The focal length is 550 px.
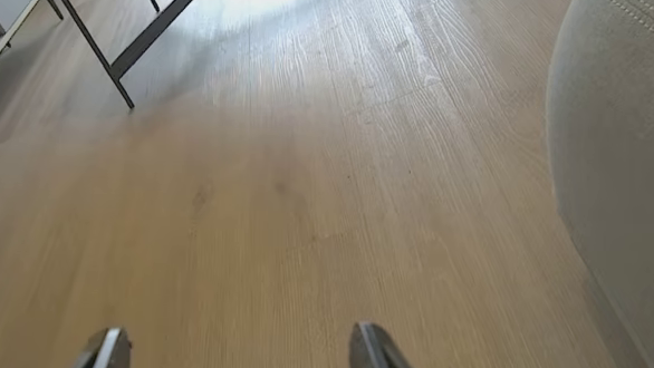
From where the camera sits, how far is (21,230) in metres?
1.187

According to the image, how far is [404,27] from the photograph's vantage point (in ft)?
3.965

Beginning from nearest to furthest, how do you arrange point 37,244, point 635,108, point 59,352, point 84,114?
point 635,108, point 59,352, point 37,244, point 84,114

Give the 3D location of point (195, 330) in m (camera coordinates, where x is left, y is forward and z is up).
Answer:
(0.187, 0.767, -0.211)

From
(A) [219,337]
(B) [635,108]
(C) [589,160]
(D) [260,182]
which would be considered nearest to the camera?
(B) [635,108]

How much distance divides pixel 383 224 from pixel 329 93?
1.328ft

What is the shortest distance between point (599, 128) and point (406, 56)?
0.734m

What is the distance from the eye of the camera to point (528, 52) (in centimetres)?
98.8

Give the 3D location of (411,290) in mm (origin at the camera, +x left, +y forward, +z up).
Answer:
(-102, 700, -132)

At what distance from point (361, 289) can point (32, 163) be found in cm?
112.9

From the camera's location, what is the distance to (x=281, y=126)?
3.602 ft

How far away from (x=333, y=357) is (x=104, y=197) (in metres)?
0.713

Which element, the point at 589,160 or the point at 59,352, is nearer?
the point at 589,160

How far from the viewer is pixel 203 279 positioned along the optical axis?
84.4 centimetres

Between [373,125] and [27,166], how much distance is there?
39.16 inches

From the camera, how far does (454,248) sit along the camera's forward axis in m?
0.729

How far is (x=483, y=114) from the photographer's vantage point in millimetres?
912

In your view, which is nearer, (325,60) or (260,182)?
(260,182)

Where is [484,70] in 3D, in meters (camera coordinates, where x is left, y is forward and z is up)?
(-0.252, 0.993, 0.181)

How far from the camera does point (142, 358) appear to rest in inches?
29.67

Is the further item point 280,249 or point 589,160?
point 280,249

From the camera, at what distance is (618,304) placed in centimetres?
46.4

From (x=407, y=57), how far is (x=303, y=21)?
1.319 ft
